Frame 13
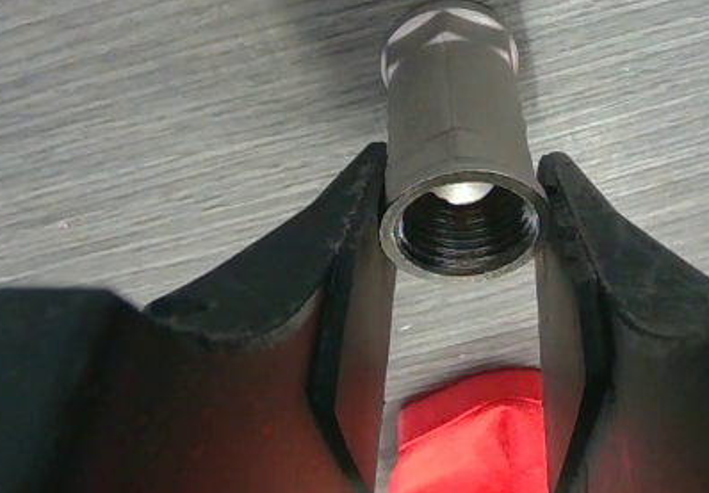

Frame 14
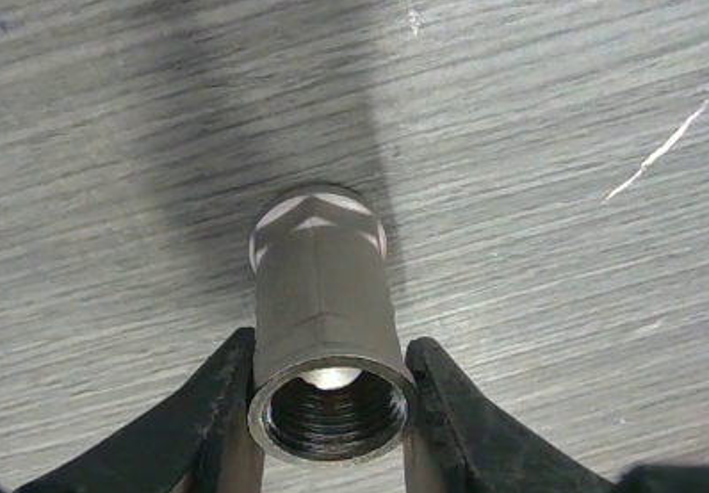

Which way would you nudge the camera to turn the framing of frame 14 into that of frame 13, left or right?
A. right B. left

B

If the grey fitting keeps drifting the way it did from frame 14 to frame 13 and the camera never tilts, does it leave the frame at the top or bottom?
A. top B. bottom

A

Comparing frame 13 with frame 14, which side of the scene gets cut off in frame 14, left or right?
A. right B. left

B

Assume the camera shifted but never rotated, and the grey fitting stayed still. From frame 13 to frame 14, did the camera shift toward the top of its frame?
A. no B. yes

B

